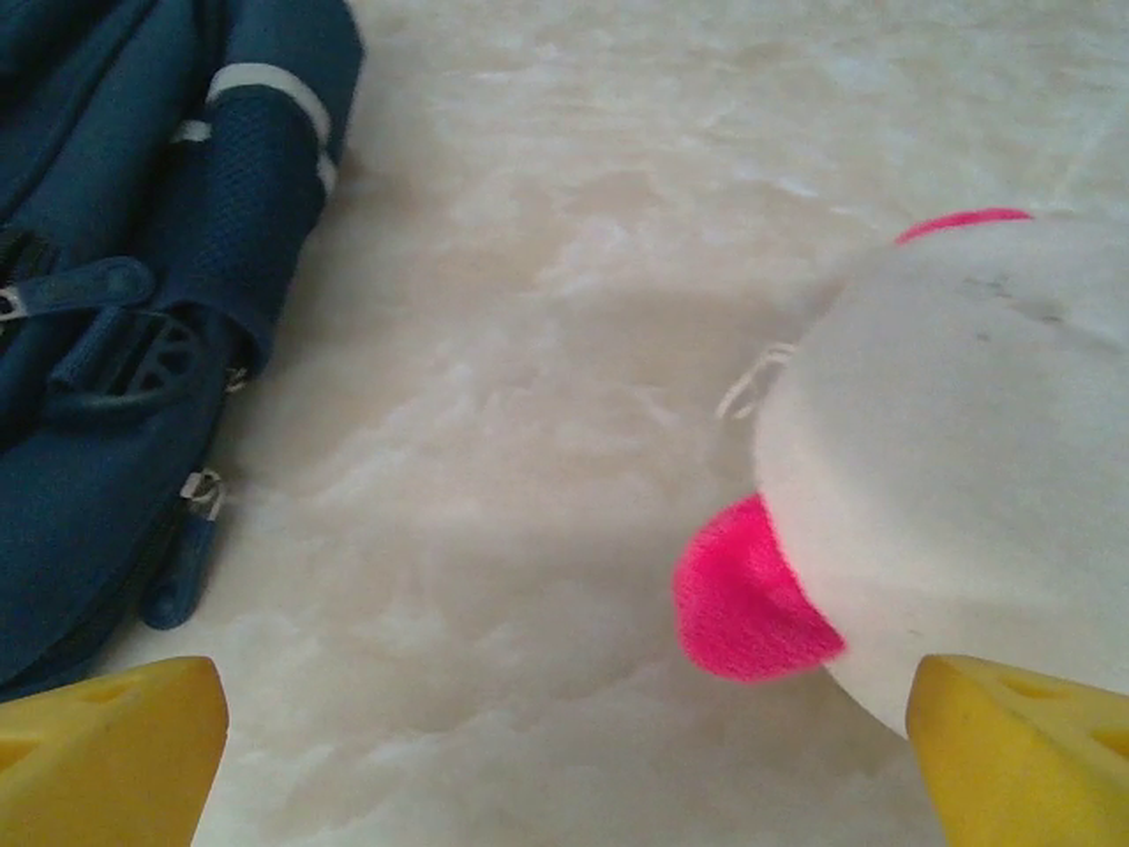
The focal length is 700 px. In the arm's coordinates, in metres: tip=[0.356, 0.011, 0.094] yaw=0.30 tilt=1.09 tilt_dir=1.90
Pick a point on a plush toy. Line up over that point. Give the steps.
Plush toy: pixel (953, 459)
Spot straight below the gripper: (589, 793)
Gap right in the picture ≈ 0.065 m
Gap up in the picture ≈ 0.038 m
Picture right, in the arm's axes = (cos(yaw), sin(yaw)) = (cos(0.30), sin(0.30)) = (0.955, 0.296)
Picture up, in the arm's axes = (-sin(yaw), cos(yaw)) = (-0.296, 0.955)
Move = gap right × picture right + gap up × picture up = 0.065 × (0.955, 0.296) + 0.038 × (-0.296, 0.955) = (0.051, 0.056) m
Goal = tip + move = (0.356, 0.011) + (0.051, 0.056) = (0.407, 0.067) m
Distance to move = √(0.051² + 0.056²) = 0.076 m
Lined up before moving (within 0.02 m)? 0.076 ≥ 0.02, so no
